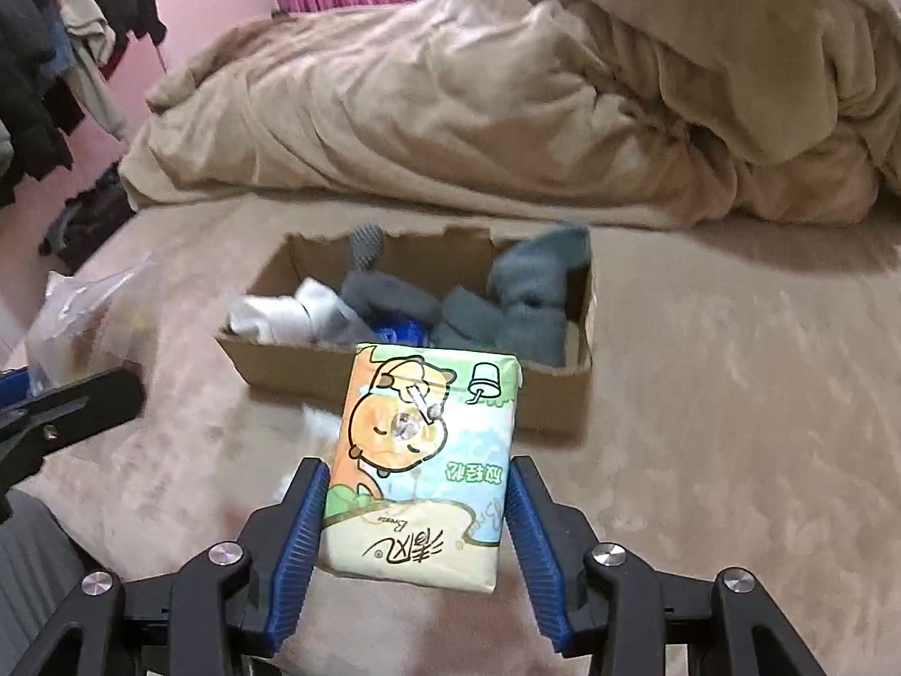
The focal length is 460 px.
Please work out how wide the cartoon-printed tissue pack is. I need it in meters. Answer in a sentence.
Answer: I'd estimate 0.044 metres.
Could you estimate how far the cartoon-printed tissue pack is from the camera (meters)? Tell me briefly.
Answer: Roughly 0.107 metres from the viewpoint.
